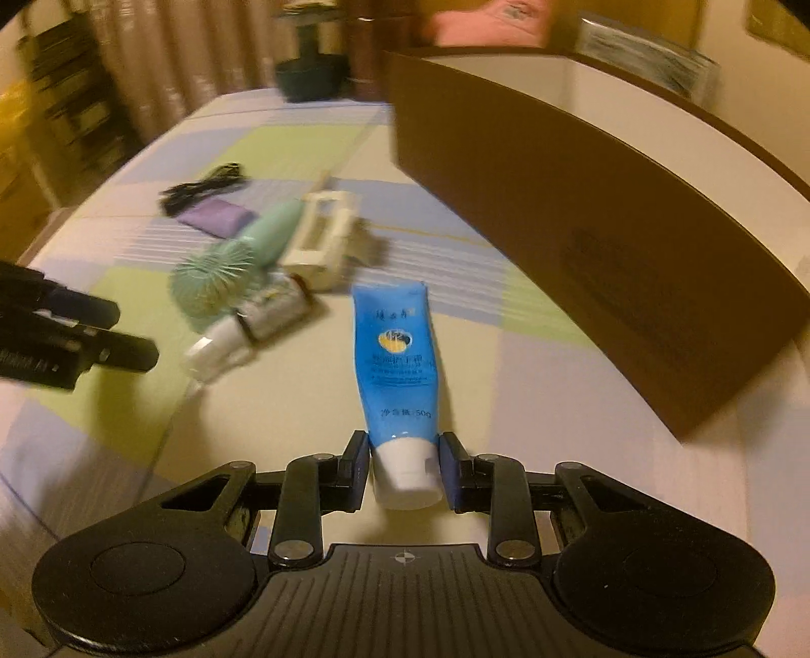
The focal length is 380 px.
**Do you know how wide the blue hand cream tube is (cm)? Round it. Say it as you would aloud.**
Three centimetres

